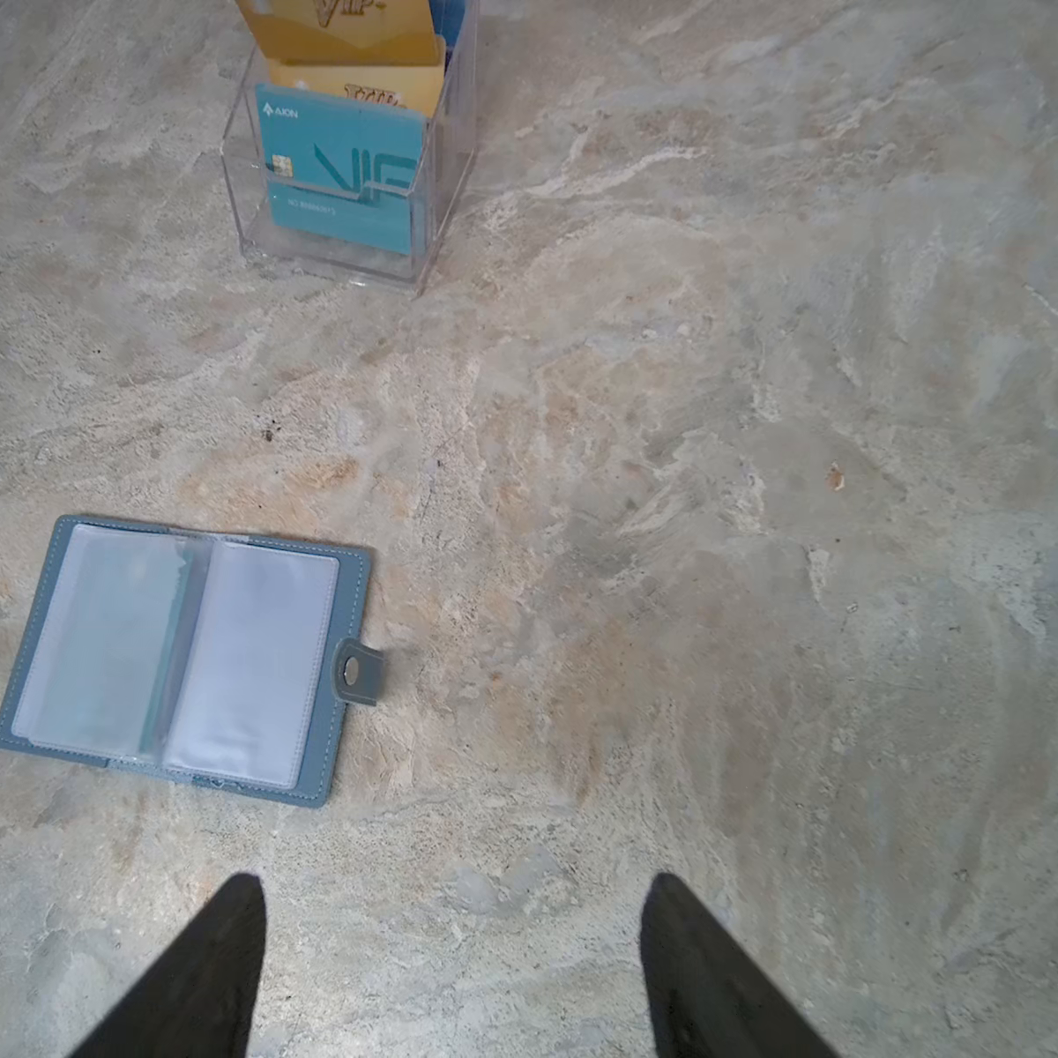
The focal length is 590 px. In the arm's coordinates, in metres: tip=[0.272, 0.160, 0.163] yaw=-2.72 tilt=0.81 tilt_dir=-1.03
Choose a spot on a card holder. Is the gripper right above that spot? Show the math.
Card holder: pixel (183, 654)
Where the gripper would land: (482, 839)
Error right in the image ≈ -0.126 m
Error up in the image ≈ 0.071 m
Image right, in the arm's axes = (cos(yaw), sin(yaw)) = (cos(-2.72), sin(-2.72)) = (-0.912, -0.409)
Image up, in the arm's axes = (-sin(yaw), cos(yaw)) = (0.409, -0.912)
Move = error right × image right + error up × image up = -0.126 × (-0.912, -0.409) + 0.071 × (0.409, -0.912) = (0.144, -0.013) m
Target = tip + move = (0.272, 0.160) + (0.144, -0.013) = (0.416, 0.147) m
Distance to move = √(0.144² + (-0.013)²) = 0.145 m
Lined up (within 0.02 m)? 0.145 ≥ 0.02, so no
